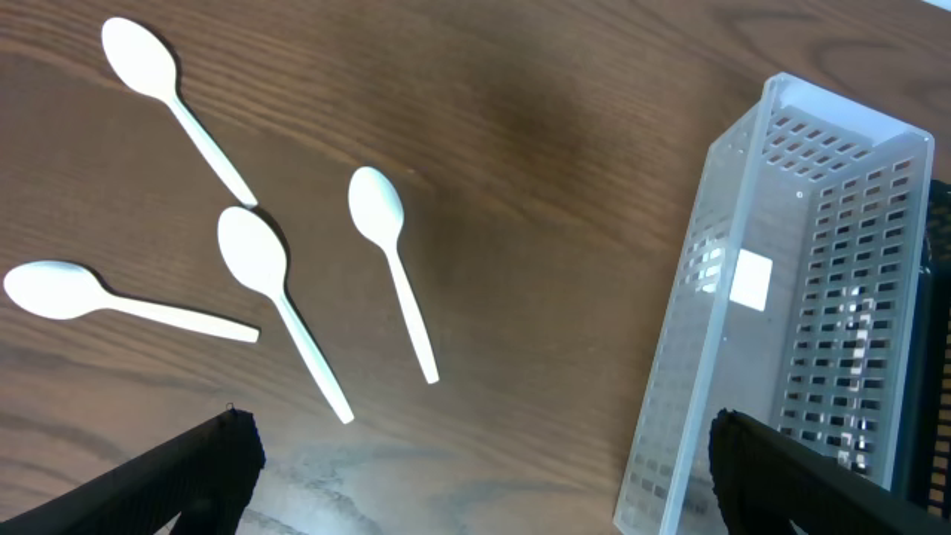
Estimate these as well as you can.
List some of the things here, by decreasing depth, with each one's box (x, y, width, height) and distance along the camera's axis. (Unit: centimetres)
1. white plastic basket: [615, 73, 318, 461]; 39.4 cm
2. white plastic spoon: [348, 166, 90, 217]; 35.9 cm
3. white plastic spoon: [101, 18, 156, 190]; 35.4 cm
4. white plastic spoon: [218, 207, 136, 217]; 33.9 cm
5. white plastic spoon: [4, 260, 255, 83]; 31.9 cm

